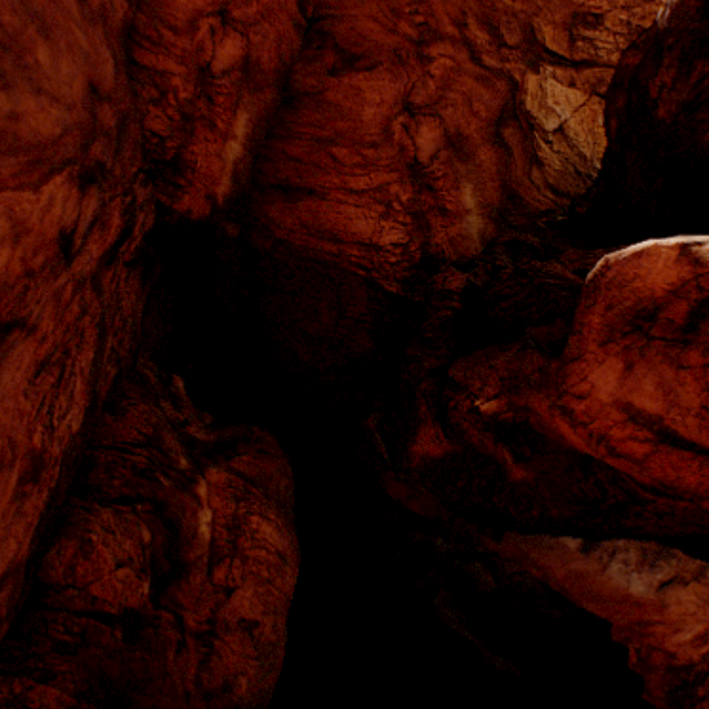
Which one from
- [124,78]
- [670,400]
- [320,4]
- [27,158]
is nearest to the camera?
[670,400]

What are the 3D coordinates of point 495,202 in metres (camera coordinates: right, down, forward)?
(3.59, -3.93, 15.11)

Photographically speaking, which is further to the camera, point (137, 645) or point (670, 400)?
point (137, 645)

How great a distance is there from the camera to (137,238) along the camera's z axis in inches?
540

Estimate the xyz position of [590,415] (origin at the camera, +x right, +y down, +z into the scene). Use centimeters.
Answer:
(315, 76, 823)

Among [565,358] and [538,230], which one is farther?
[538,230]

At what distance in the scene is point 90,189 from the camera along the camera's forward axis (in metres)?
10.7

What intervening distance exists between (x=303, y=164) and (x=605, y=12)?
30.7ft

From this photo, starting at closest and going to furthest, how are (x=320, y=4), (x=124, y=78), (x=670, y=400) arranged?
(x=670, y=400)
(x=124, y=78)
(x=320, y=4)

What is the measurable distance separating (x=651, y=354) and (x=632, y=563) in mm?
7039

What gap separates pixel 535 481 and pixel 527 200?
8.12 meters

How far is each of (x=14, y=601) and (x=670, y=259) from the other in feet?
39.2

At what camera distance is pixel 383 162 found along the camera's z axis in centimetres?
1393

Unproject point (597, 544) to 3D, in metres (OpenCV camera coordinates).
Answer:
(5.23, 3.98, 13.55)

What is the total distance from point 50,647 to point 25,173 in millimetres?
8375

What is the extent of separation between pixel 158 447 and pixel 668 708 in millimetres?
11145

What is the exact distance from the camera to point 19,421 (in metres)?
10.3

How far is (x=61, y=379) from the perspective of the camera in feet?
37.2

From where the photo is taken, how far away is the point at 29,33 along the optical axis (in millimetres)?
9030

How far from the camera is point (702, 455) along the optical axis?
7.80 meters

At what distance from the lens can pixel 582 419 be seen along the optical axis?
8328 mm

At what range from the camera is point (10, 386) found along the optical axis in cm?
1008

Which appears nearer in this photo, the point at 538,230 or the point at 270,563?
the point at 270,563
